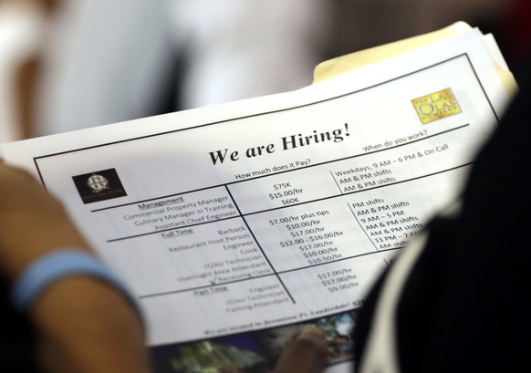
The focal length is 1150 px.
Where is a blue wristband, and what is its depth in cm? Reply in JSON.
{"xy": [58, 272], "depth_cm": 62.5}
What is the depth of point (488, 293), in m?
0.54
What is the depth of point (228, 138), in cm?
84.0
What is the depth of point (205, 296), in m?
0.78
